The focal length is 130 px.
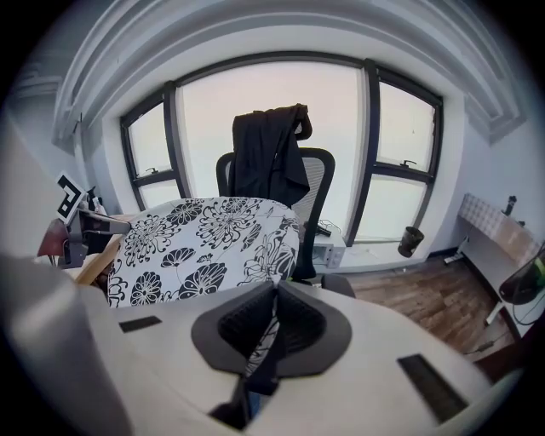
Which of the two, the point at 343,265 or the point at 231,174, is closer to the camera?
the point at 231,174

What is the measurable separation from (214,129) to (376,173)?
136.0 centimetres

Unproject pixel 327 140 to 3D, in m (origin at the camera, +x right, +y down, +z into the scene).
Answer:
(0.389, -0.565, 0.823)

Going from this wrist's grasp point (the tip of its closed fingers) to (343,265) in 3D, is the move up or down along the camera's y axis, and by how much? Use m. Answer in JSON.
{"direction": "down", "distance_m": 0.418}

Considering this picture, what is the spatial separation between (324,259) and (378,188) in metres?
0.818

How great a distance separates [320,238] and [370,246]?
0.803 meters

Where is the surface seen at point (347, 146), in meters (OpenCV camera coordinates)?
(0.557, -0.539, 0.839)

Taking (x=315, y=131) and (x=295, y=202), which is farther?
(x=315, y=131)

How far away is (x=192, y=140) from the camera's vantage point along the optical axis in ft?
2.820

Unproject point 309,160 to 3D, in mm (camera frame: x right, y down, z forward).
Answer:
(131, -210, 446)

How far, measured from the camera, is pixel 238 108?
73.5 centimetres

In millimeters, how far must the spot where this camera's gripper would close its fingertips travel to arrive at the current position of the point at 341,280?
267

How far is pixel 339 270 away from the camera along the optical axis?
1133 mm

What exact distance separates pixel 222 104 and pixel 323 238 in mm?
1310

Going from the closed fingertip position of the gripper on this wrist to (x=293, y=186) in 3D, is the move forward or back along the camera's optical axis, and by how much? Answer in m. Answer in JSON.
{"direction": "forward", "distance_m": 0.362}

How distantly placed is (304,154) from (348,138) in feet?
2.209

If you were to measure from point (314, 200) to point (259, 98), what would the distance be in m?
0.804

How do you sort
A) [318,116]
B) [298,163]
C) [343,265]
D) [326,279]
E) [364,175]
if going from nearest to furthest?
[326,279] → [298,163] → [318,116] → [364,175] → [343,265]

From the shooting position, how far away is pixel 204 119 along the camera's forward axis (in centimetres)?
77.7

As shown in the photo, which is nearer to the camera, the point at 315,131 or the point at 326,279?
the point at 326,279

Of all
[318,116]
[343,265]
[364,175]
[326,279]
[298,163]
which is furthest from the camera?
[343,265]

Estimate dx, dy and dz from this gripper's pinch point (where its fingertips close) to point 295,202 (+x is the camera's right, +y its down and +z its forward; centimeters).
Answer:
(8.5, -10.9, 36.9)

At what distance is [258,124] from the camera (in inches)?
18.77

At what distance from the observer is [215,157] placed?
939mm

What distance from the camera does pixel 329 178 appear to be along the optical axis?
1.442 ft

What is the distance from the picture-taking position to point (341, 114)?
71.2 cm

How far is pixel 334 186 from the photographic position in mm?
1011
